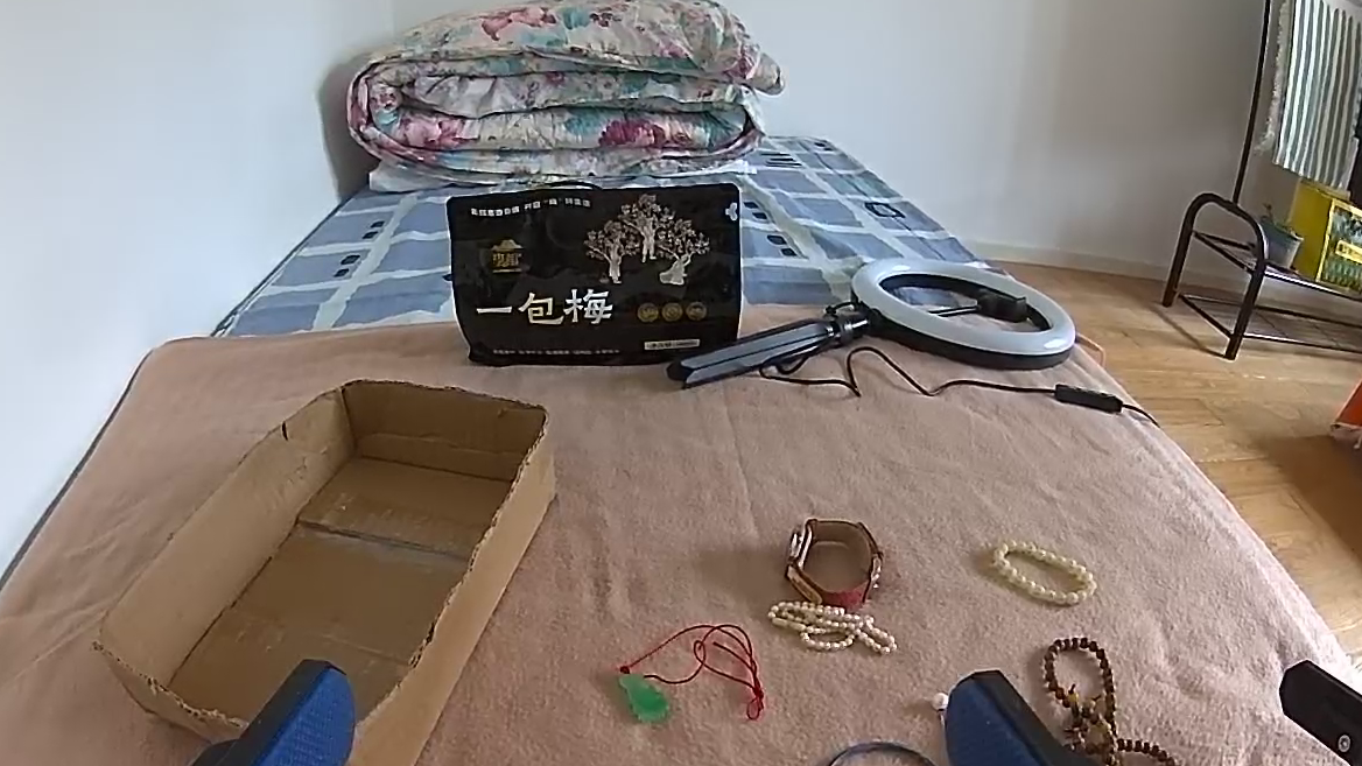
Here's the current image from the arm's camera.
From the camera, how far is the black snack bag?
1: 177mm
2: 1009mm
3: 316mm
4: 565mm
-> 4
distance camera the cardboard box located at <364, 539>
1: 203mm
2: 422mm
3: 98mm
4: 47mm
-> 2
longest dimension the black snack bag
1: 234mm
2: 123mm
-> 1
